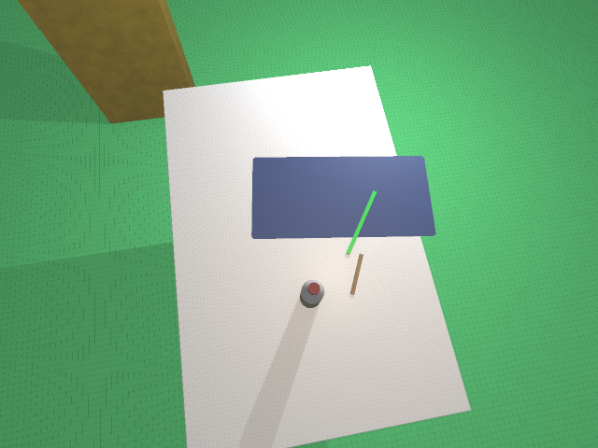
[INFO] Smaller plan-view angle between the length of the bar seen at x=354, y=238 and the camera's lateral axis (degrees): 65
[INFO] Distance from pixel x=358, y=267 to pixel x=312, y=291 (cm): 23.2
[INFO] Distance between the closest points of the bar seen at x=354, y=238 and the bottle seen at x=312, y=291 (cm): 14.0
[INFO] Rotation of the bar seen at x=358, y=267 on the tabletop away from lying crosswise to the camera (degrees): 74
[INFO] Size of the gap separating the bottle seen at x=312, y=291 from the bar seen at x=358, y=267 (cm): 8.5
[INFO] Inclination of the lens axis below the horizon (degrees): 71
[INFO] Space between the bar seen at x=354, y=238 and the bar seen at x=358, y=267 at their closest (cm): 2.6
